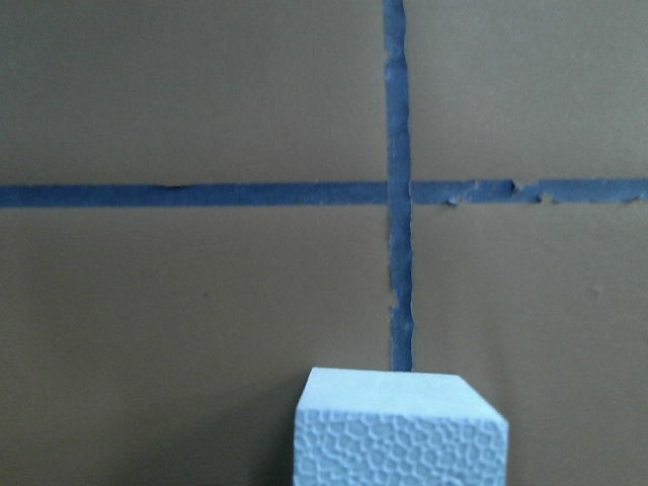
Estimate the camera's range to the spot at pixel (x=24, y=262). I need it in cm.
20.0 cm
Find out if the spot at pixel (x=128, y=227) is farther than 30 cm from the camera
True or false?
False
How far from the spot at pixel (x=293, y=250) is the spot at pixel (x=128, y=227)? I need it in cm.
7.1 cm
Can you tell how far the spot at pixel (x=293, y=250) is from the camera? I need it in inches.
7.8 in
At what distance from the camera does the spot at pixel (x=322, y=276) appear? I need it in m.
0.196 m
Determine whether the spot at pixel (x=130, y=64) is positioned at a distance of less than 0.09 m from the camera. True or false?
False
